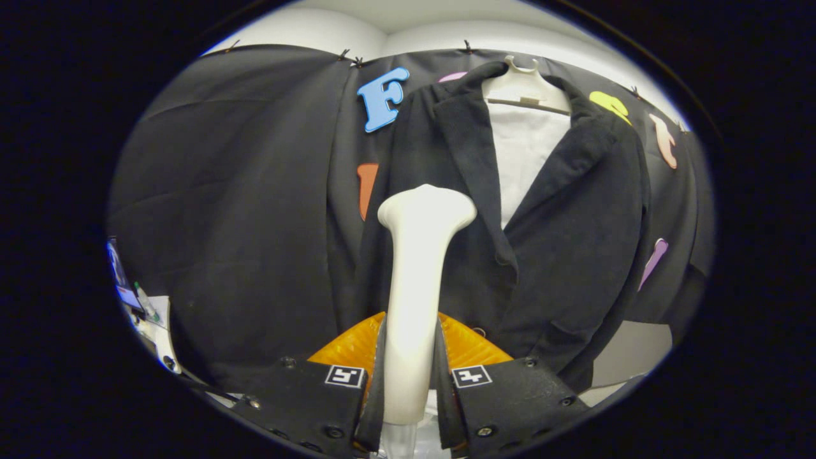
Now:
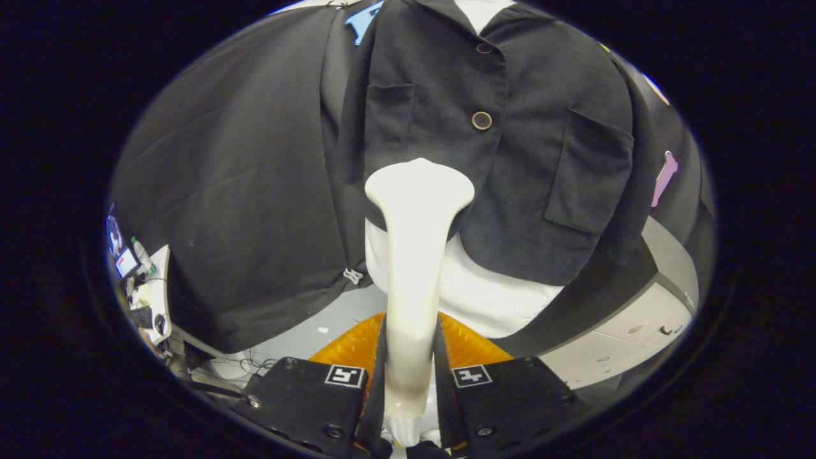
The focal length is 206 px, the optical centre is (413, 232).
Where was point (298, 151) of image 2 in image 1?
[303, 251]
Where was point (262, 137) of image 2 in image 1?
[270, 231]
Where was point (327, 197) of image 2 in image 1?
[326, 295]
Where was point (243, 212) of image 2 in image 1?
[247, 296]
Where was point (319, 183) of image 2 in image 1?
[320, 281]
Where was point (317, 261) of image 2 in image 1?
[312, 346]
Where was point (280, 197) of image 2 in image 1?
[283, 290]
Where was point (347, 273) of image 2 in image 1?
hidden
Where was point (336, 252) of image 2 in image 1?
hidden
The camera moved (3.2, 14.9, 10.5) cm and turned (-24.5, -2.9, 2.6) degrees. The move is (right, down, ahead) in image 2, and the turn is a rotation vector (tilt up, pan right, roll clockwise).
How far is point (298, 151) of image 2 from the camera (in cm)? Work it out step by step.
Match in image 1: (303, 251)
Lens distortion: too large to triangulate
Depth by eye: about 66.9 cm
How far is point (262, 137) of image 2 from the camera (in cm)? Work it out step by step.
Match in image 1: (270, 231)
Lens distortion: too large to triangulate
Depth by eye: about 51.6 cm
